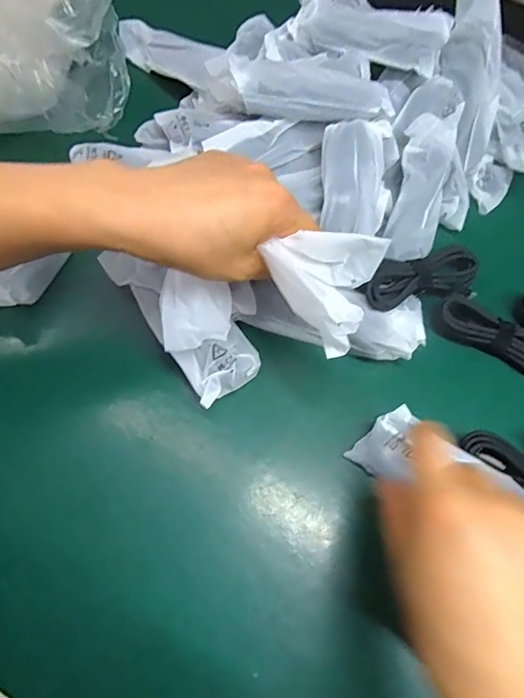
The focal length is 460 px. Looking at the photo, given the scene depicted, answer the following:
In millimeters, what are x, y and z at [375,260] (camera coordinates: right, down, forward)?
(68, -52, 276)

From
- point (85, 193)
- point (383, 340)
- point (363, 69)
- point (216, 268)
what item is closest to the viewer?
point (85, 193)

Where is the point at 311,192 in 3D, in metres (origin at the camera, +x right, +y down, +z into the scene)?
(0.039, -0.119, 0.362)

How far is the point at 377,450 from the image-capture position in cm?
30.1

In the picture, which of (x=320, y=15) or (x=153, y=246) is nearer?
(x=153, y=246)

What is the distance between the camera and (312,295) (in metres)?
0.25

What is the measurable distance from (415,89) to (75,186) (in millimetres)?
311

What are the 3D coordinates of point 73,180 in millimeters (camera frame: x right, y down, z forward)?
(-93, -83, 242)

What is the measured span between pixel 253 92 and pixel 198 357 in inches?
7.94

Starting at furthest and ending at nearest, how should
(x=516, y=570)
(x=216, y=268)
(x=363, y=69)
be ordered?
(x=363, y=69) > (x=216, y=268) > (x=516, y=570)

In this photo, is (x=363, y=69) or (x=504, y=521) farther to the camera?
(x=363, y=69)

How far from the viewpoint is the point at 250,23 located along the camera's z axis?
45.6 cm

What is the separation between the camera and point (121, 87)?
0.43 metres

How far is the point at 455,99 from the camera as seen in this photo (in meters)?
0.40

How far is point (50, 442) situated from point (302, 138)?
31.4 cm

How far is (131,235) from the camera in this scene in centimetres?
24.3

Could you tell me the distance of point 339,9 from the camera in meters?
0.42

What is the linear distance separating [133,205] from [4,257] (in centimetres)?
7.4

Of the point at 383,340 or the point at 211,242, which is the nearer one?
the point at 211,242

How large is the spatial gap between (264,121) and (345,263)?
0.15 meters

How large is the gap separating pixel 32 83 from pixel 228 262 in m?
0.25

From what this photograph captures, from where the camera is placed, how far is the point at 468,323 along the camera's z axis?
0.35 metres

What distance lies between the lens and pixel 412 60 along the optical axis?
388 mm
